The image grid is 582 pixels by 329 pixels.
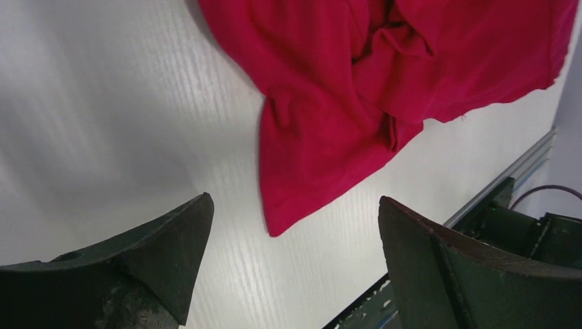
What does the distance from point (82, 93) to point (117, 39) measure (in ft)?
0.084

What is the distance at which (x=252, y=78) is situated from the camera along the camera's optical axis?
150 mm

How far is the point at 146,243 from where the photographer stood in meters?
0.085

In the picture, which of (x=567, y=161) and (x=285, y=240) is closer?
(x=285, y=240)

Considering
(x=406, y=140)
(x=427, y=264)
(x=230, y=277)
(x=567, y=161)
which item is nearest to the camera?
(x=427, y=264)

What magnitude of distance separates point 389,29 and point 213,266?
0.178 meters

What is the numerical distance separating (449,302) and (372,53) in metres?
0.142

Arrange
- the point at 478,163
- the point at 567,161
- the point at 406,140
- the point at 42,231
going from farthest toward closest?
the point at 567,161 > the point at 478,163 > the point at 406,140 > the point at 42,231

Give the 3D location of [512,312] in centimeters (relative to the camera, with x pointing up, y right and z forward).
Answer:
(-2.9, 4.3, 5.8)

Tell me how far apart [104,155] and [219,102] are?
0.057 metres

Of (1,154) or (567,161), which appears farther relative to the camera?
(567,161)

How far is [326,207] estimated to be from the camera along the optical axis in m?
0.227

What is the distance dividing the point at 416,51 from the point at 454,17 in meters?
0.038

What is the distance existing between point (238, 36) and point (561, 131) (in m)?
0.718

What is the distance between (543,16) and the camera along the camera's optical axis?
192 mm

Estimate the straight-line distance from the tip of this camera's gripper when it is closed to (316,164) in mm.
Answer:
57

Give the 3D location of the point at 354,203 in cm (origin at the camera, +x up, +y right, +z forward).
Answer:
(-3.1, 4.9, 24.8)

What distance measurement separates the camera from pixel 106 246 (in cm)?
8.3

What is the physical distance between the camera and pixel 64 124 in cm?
11.4

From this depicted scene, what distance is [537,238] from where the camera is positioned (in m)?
0.385

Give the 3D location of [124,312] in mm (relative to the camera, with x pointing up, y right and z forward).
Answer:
(-36, -43, 73)

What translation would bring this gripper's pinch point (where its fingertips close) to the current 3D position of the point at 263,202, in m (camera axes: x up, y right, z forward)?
(-0.005, -0.019, 0.036)

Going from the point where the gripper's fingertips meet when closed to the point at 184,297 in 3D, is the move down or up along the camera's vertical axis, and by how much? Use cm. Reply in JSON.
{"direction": "down", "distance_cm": 3.2}

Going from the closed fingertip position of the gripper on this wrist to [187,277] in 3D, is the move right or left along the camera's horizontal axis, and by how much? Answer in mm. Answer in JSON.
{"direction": "left", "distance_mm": 41}

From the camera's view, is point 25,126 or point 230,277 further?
point 230,277

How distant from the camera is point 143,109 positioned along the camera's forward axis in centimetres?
12.9

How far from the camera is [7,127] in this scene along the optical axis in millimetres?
105
